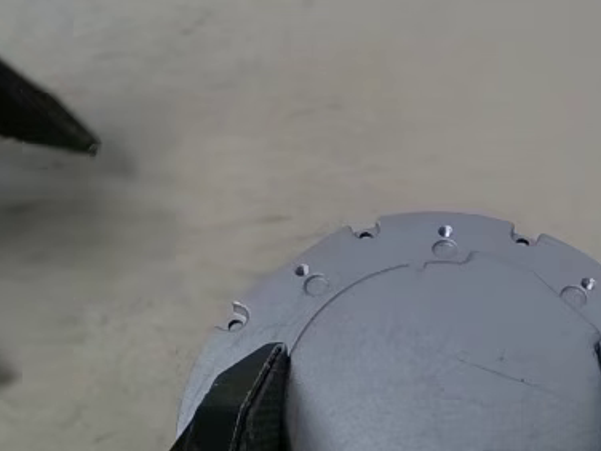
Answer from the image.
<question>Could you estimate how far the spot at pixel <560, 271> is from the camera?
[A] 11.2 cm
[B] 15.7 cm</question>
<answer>[A] 11.2 cm</answer>
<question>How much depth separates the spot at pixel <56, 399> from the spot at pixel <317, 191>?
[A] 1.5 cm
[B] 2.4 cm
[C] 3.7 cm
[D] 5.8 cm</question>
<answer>[C] 3.7 cm</answer>
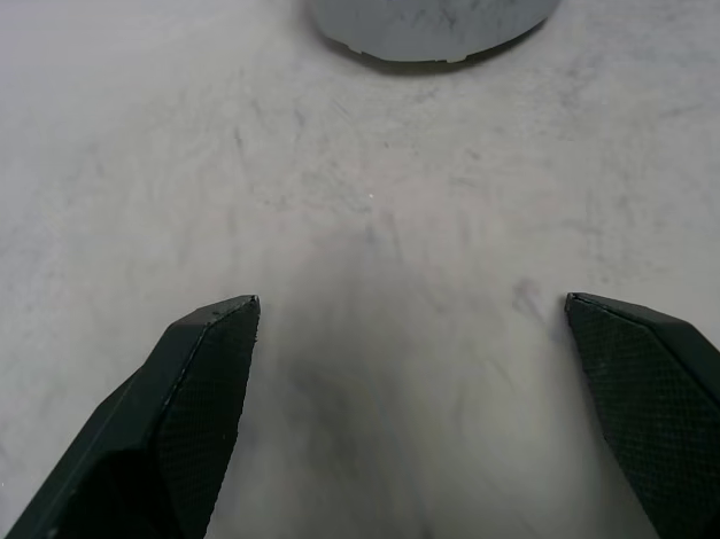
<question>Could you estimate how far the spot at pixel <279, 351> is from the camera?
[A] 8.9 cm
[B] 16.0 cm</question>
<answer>[A] 8.9 cm</answer>
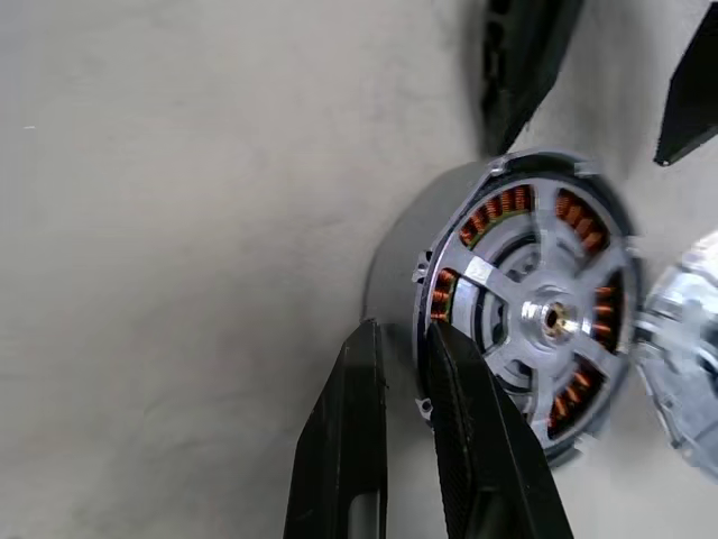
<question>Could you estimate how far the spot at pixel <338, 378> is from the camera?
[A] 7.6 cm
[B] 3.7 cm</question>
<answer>[A] 7.6 cm</answer>
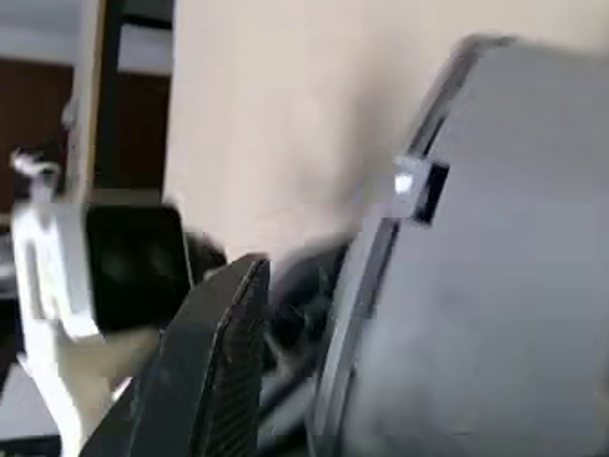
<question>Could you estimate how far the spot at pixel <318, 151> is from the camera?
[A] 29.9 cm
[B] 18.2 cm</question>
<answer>[A] 29.9 cm</answer>
